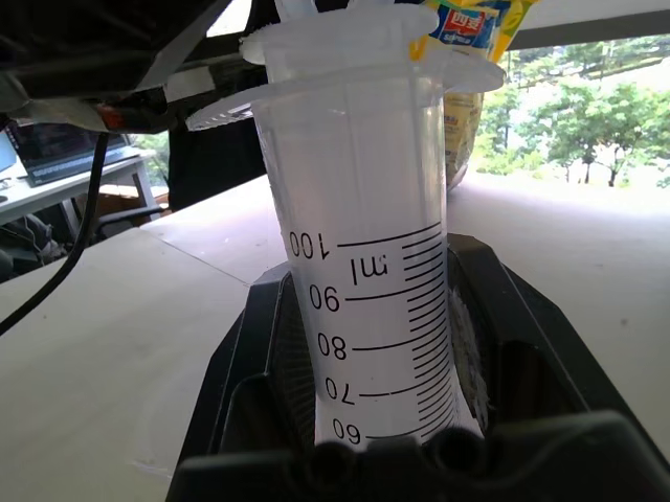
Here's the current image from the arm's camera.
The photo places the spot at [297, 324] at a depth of nine centimetres.
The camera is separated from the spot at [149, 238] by fifty-one centimetres.
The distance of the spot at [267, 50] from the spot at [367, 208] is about three centimetres.
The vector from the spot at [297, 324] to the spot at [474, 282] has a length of four centimetres.
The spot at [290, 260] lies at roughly nine centimetres from the camera.
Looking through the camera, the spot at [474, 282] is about seven centimetres away.
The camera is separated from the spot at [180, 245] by forty-nine centimetres.
